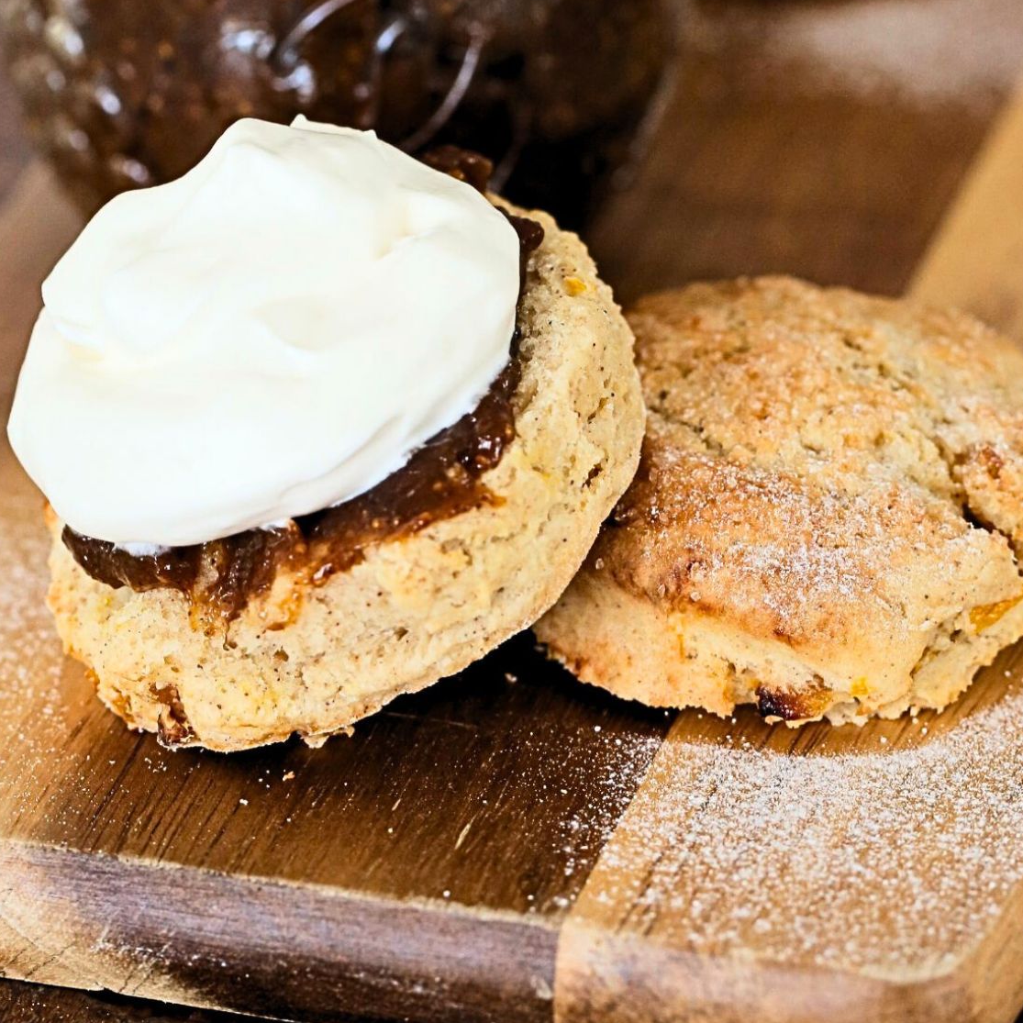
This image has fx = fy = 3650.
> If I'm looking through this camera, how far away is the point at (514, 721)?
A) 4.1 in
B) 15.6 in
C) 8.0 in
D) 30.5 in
B
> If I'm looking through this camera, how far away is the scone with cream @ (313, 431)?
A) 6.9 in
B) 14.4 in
B
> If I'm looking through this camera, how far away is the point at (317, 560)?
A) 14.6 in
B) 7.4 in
A
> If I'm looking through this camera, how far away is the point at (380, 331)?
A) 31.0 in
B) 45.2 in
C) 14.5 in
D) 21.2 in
C
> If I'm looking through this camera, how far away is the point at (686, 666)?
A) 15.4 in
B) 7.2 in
A
